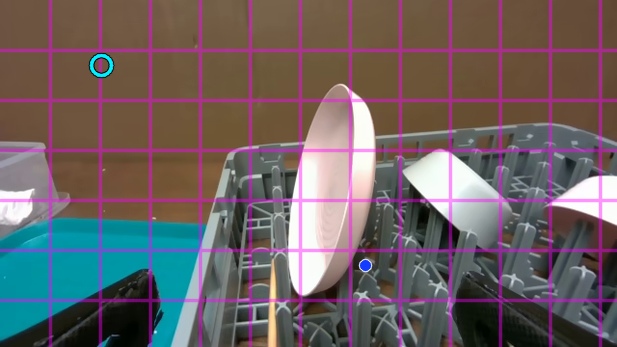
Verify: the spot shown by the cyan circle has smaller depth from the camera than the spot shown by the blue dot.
no
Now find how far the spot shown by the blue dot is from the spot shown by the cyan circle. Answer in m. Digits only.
0.596
